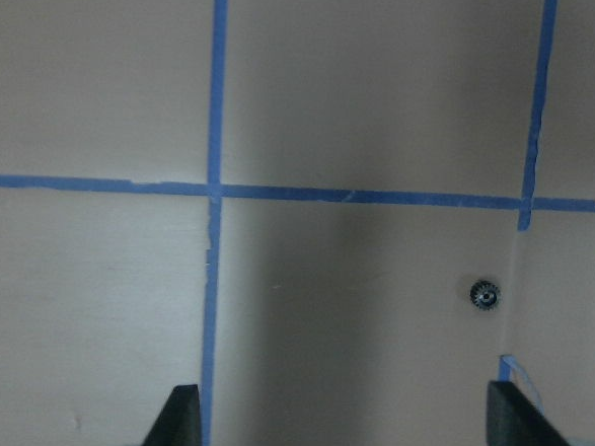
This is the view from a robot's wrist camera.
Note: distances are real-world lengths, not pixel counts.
Distance of the spot at pixel x=480, y=390 relative to the spot at pixel x=251, y=211?
Measured in 3D, the distance from the spot at pixel x=251, y=211 to the spot at pixel x=480, y=390 is 21.3 centimeters.

How far from the camera would you say the spot at pixel x=296, y=318 is?
The spot at pixel x=296, y=318 is at a depth of 33.5 centimeters.

Give me the depth of the spot at pixel x=309, y=393.
The spot at pixel x=309, y=393 lies at roughly 34.3 centimeters from the camera.

Please tell me the depth of the spot at pixel x=251, y=211 as seen from the camera.
The z-distance from the camera to the spot at pixel x=251, y=211 is 32.3 centimeters.

So is the spot at pixel x=392, y=358 further from the camera than 85 centimeters, would you say? Reply YES or NO.
NO

